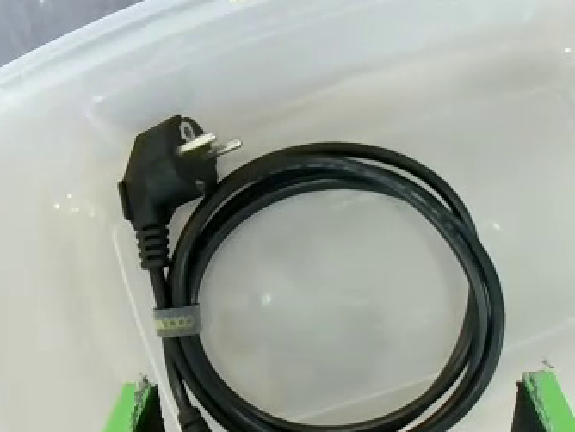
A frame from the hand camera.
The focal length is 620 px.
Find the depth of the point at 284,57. I'd say 251 mm.
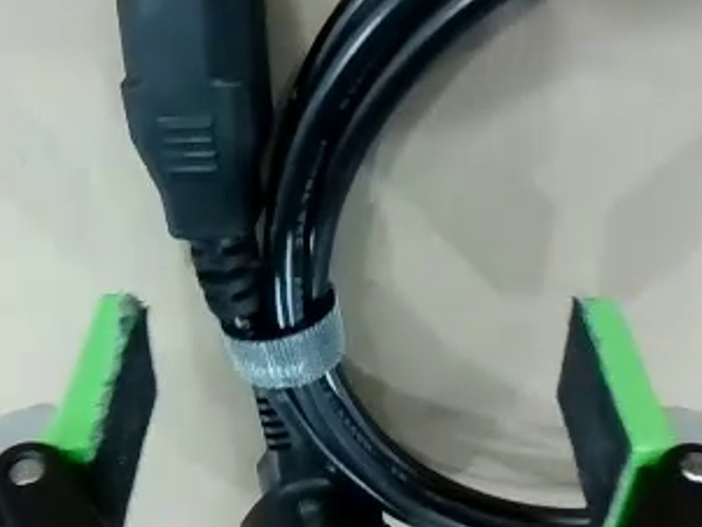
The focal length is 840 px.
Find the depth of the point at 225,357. I'd say 173 mm.
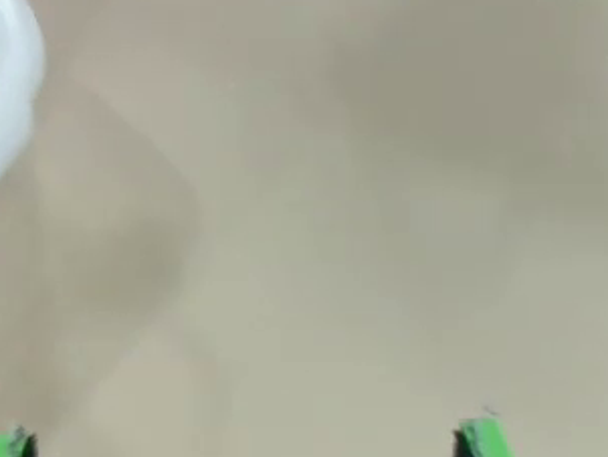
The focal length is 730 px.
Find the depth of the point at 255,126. I'd say 392 mm.
